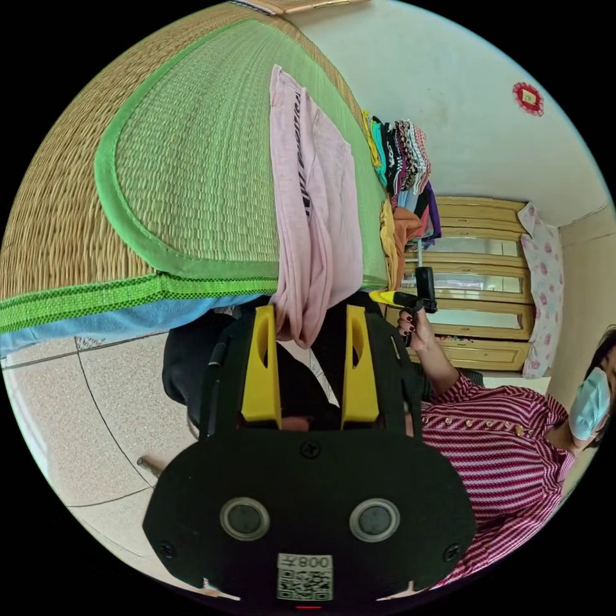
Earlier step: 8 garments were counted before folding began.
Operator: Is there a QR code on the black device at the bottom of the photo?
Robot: Yes, on a white label.
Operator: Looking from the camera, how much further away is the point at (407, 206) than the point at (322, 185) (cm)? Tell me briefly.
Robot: About 94.3 cm further away.
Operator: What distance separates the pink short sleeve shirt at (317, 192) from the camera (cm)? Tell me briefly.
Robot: 19.8 cm from the camera.
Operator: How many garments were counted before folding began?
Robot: 8 garments
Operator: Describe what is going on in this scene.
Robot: A gripper with yellow jaws is at a light pink garment that lies over the edge of a woven mat. A person in a face mask stands to the right holding another device with a yellow tip. Behind them are a pile of colorful clothes and a wooden cabinet.
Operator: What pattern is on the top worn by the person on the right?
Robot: Stripes
